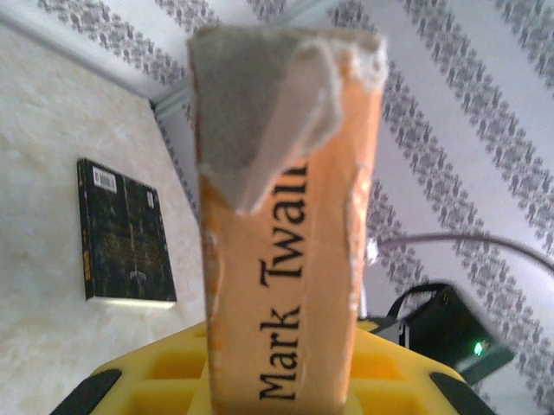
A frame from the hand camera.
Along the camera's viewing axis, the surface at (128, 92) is 71 cm out.
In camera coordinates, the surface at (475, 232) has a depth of 64 cm.
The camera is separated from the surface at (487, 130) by 64 cm.
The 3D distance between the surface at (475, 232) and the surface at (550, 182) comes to 15 cm.
